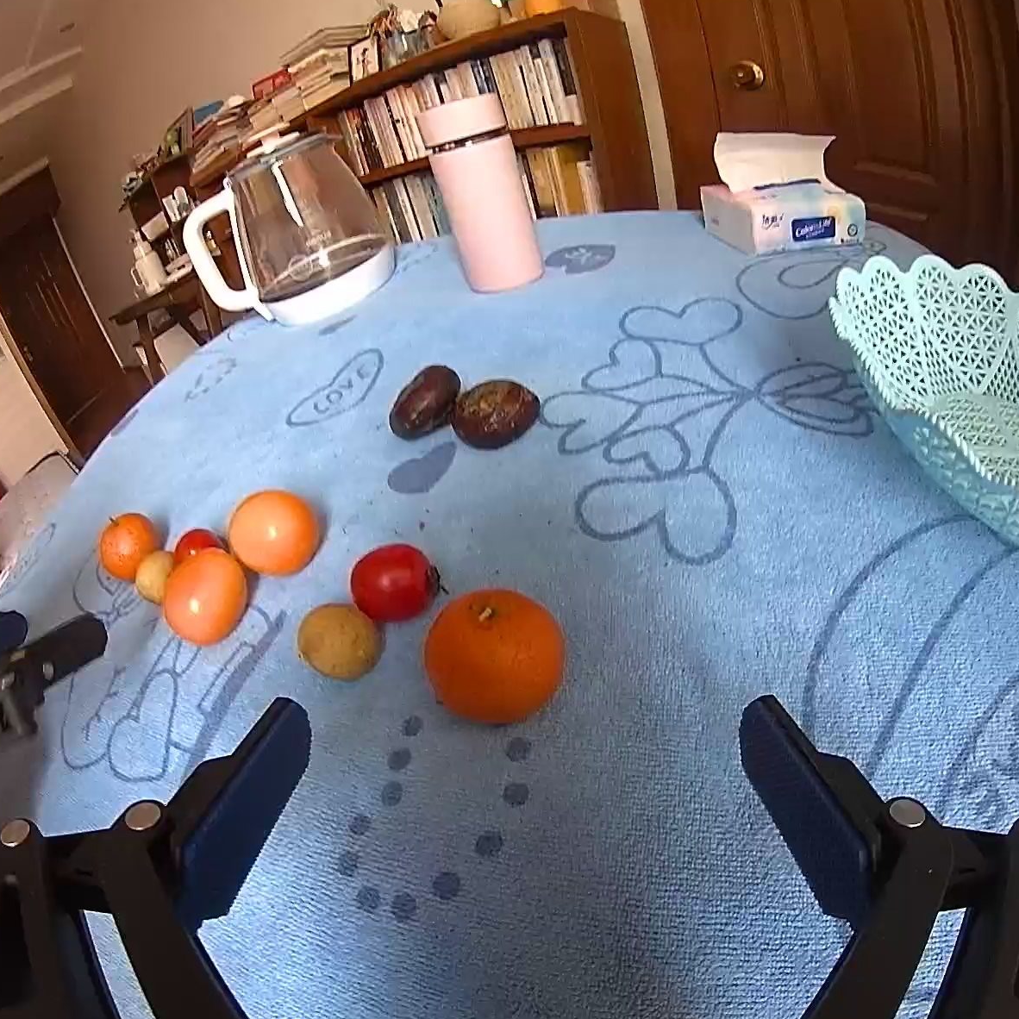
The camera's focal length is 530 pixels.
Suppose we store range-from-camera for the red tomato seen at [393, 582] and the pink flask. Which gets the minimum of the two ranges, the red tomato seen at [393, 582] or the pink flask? The red tomato.
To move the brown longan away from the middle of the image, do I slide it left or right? Left.
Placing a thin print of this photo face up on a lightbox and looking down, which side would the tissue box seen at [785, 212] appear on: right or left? Right.
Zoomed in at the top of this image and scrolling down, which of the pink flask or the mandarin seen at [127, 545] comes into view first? The pink flask.
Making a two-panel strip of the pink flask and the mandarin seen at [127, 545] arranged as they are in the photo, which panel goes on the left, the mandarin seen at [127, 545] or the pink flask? The mandarin.
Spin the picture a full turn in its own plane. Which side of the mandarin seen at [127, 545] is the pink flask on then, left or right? Right.
